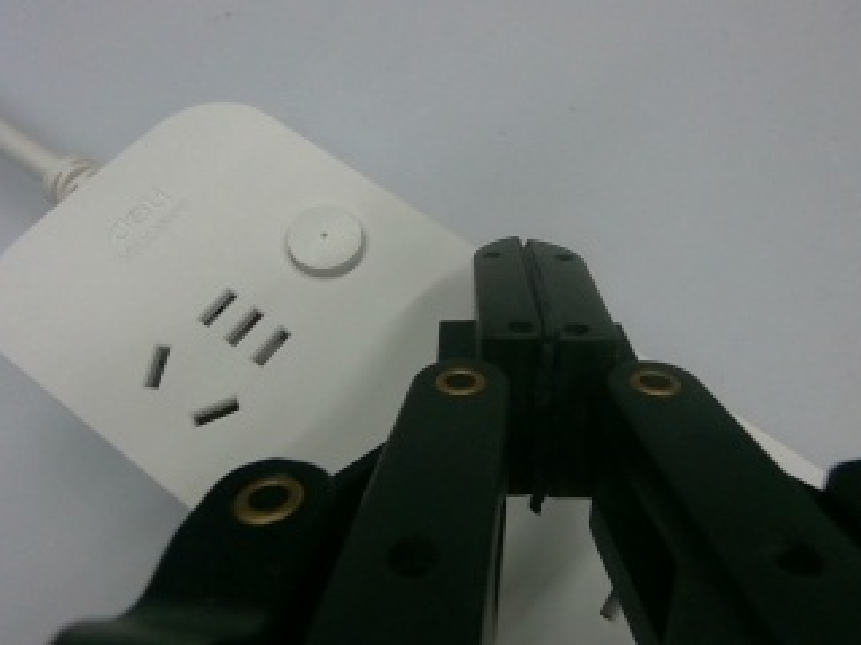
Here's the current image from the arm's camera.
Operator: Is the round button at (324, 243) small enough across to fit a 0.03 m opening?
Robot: Yes.
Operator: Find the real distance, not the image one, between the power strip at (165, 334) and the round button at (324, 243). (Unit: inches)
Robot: My estimate is 1.3 in.
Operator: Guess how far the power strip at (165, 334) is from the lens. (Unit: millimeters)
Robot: It's roughly 104 mm from the lens.
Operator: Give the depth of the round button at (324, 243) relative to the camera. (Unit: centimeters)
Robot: 11.2 cm, roughly.
